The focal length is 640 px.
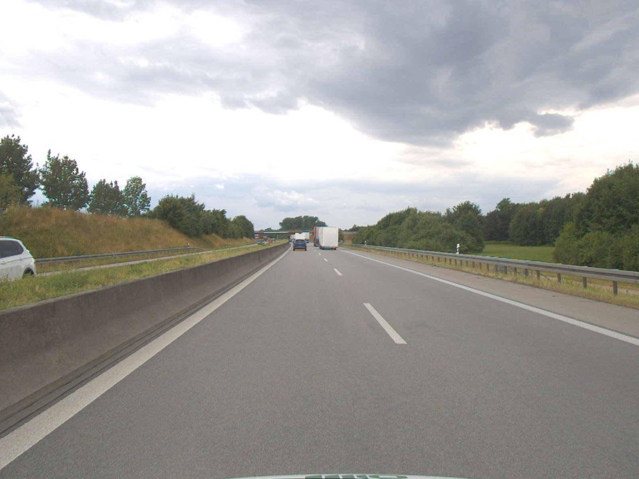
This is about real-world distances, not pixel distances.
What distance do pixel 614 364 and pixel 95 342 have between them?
6.46 meters

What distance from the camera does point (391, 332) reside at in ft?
34.9

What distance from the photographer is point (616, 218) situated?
76987 millimetres

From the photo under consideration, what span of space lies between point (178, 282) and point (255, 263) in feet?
62.8

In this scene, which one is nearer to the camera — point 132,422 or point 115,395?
point 132,422

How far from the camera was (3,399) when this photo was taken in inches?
216

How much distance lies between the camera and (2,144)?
65.7 m

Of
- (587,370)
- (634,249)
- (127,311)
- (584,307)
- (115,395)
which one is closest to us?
(115,395)

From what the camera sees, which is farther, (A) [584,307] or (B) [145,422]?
(A) [584,307]

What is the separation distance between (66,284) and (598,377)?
717 cm

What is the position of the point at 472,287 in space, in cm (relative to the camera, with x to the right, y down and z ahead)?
(482, 145, 2033)

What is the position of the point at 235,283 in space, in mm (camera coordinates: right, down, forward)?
(-2854, 1419, 22020)

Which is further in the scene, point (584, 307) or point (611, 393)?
point (584, 307)

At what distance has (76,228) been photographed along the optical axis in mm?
65903

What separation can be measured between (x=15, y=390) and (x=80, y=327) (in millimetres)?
2075

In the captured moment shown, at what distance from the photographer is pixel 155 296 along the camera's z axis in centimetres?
1152

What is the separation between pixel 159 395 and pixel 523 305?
35.3 ft

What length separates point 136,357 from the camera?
8.34m

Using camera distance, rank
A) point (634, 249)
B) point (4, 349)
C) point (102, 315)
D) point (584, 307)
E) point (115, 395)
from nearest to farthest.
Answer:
point (4, 349)
point (115, 395)
point (102, 315)
point (584, 307)
point (634, 249)

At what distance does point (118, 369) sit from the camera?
757cm

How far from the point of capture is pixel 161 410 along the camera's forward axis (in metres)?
5.74

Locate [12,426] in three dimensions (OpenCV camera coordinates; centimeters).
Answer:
(-251, 145, 528)

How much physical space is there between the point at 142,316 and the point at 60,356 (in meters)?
3.45
